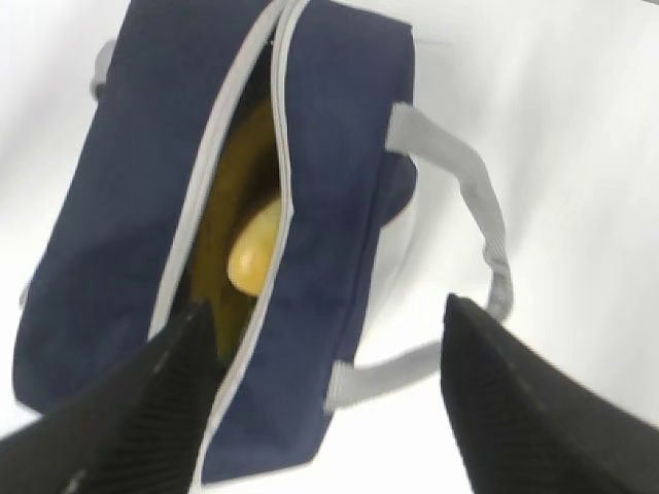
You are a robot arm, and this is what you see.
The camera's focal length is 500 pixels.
The bag at <340, 154> is at a depth of 20.6cm.
The camera is separated from point <311, 406> by 21.2cm.
Taking depth into account, the bag at <340, 154> and point <596, 269> are 24.8cm apart.
The straight-line distance between point <311, 406> and point <524, 128> is 27.4cm.
